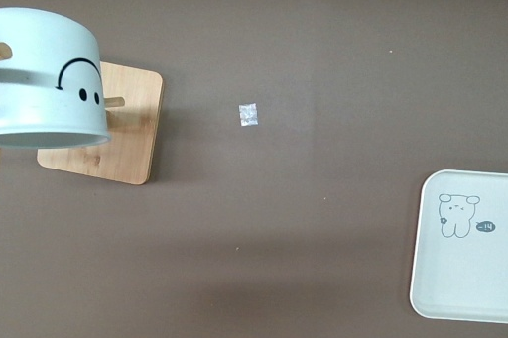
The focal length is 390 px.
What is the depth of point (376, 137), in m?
0.550
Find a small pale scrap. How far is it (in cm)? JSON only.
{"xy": [248, 110], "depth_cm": 54.9}
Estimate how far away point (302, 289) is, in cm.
57.5
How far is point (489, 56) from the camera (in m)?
0.535
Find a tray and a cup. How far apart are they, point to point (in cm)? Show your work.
Tray: at (494, 249), depth ≈ 56.2 cm
Cup: at (38, 98), depth ≈ 26.7 cm
Gap in the image plane ≈ 51.8 cm
Depth gap = 56.2 - 26.7 = 29.5 cm
Distance = √(gap in the image plane² + depth gap²) = √(51.8² + 29.5²) = 59.6 cm
